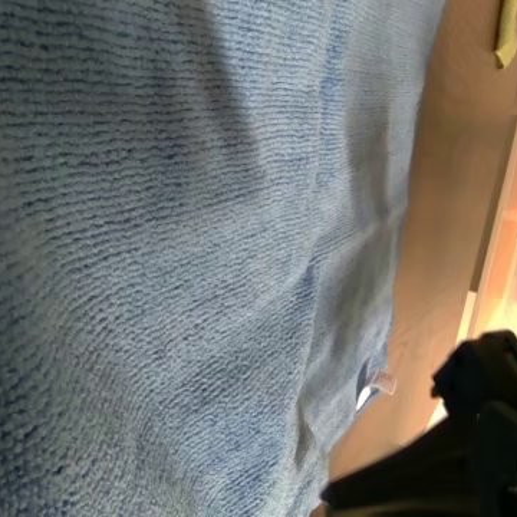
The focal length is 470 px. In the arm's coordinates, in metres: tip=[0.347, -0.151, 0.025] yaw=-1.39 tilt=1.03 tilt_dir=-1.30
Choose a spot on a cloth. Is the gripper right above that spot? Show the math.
Cloth: pixel (122, 244)
Spot straight below the gripper: (124, 369)
Error right in the image ≈ 0.004 m
Error up in the image ≈ 0.030 m
Image right, in the arm's axes = (cos(yaw), sin(yaw)) = (cos(-1.39), sin(-1.39)) = (0.180, -0.984)
Image up, in the arm's axes = (-sin(yaw), cos(yaw)) = (0.984, 0.180)
Move = error right · image right + error up · image up = 0.004 · (0.180, -0.984) + 0.030 · (0.984, 0.180) = (0.030, 0.001) m
New position = tip + move = (0.347, -0.151) + (0.030, 0.001) = (0.377, -0.150) m
Distance to move = √(0.030² + 0.001²) = 0.030 m
Lined up (within 0.02 m)? 0.030 ≥ 0.02, so no
